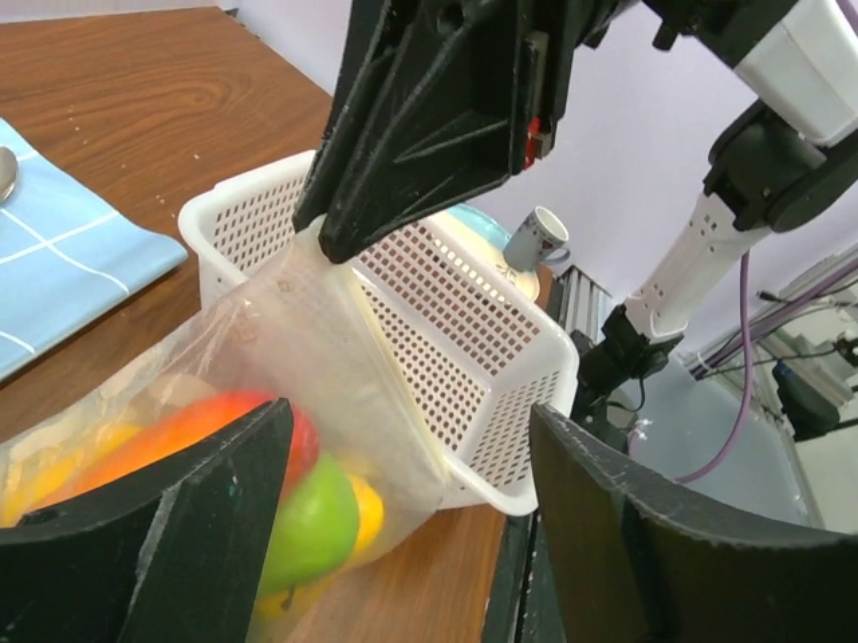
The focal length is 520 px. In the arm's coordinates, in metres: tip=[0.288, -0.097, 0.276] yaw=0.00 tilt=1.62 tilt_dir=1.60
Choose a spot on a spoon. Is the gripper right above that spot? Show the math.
Spoon: pixel (7, 190)
Spot straight below the gripper: (188, 640)
Error right in the picture ≈ -0.232 m
Error up in the picture ≈ 0.276 m
Picture right, in the arm's axes = (cos(yaw), sin(yaw)) = (cos(0.00), sin(0.00)) = (1.000, 0.000)
Picture up, in the arm's axes = (-sin(yaw), cos(yaw)) = (0.000, 1.000)
Move = error right × picture right + error up × picture up = -0.232 × (1.000, 0.000) + 0.276 × (0.000, 1.000) = (-0.232, 0.276) m
Goal = tip + move = (0.288, -0.097) + (-0.232, 0.276) = (0.056, 0.179) m
Distance to move = √((-0.232)² + 0.276²) = 0.361 m
Lined up (within 0.02 m)? 0.361 ≥ 0.02, so no
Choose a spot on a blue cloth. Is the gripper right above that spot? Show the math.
Blue cloth: pixel (75, 257)
Spot straight below the gripper: (188, 640)
Error right in the picture ≈ -0.170 m
Error up in the picture ≈ 0.247 m
Picture right, in the arm's axes = (cos(yaw), sin(yaw)) = (cos(0.00), sin(0.00)) = (1.000, 0.000)
Picture up, in the arm's axes = (-sin(yaw), cos(yaw)) = (0.000, 1.000)
Move = error right × picture right + error up × picture up = -0.170 × (1.000, 0.000) + 0.247 × (0.000, 1.000) = (-0.170, 0.247) m
Goal = tip + move = (0.288, -0.097) + (-0.170, 0.247) = (0.118, 0.150) m
Distance to move = √((-0.170)² + 0.247²) = 0.300 m
Lined up (within 0.02 m)? 0.300 ≥ 0.02, so no
